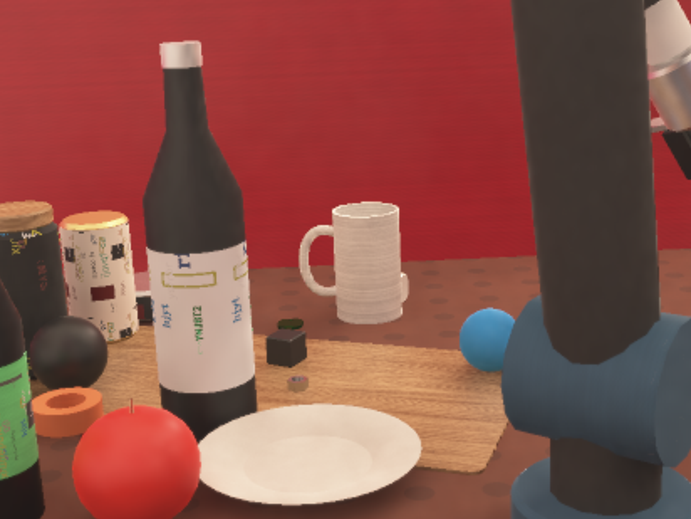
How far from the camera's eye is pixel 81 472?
70.0 centimetres

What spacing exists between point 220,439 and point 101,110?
711 millimetres

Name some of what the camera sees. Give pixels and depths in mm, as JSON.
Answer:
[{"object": "ball", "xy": [485, 338], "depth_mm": 931}, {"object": "cube", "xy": [285, 348], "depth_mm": 988}, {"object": "mug", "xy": [361, 262], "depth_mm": 1091}]

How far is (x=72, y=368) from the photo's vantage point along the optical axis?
3.034 feet

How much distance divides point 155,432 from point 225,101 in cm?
77.4

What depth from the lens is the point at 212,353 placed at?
0.83m

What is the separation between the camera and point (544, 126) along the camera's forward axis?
569 mm

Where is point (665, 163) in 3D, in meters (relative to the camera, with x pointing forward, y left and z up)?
(1.436, -0.423, 0.126)

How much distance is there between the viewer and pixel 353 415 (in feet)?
2.79

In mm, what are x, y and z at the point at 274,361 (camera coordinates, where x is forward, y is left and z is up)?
(998, 65, -93)

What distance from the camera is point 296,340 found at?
99.2cm

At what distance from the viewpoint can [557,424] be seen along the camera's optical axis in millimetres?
637

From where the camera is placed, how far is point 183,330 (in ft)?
2.71
